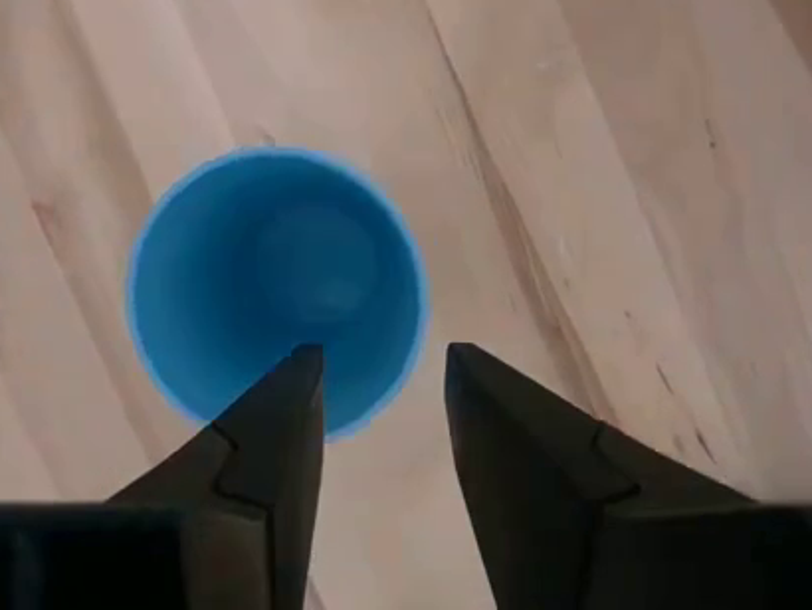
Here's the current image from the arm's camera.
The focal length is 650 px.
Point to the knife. no knife in view
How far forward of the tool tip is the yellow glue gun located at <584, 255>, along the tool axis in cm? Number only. not in frame
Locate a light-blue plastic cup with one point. <276, 288>
